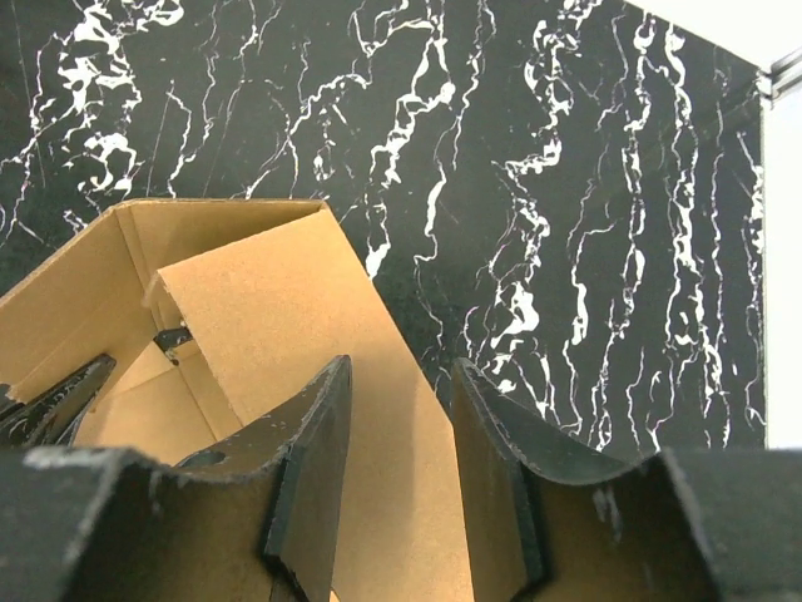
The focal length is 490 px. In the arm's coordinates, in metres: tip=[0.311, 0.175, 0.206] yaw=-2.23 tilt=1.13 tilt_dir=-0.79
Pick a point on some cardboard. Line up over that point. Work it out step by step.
Cardboard: pixel (273, 295)
Where the gripper would land: (386, 376)
Error right in the picture ≈ -0.039 m
Error up in the picture ≈ 0.022 m
Picture right, in the arm's axes = (cos(yaw), sin(yaw)) = (cos(-2.23), sin(-2.23)) = (-0.612, -0.790)
Picture up, in the arm's axes = (-sin(yaw), cos(yaw)) = (0.790, -0.612)
Move = error right × picture right + error up × picture up = -0.039 × (-0.612, -0.790) + 0.022 × (0.790, -0.612) = (0.041, 0.017) m
Target = tip + move = (0.311, 0.175) + (0.041, 0.017) = (0.352, 0.192) m
Distance to move = √(0.041² + 0.017²) = 0.044 m
Lined up before moving (within 0.02 m)? 0.044 ≥ 0.02, so no
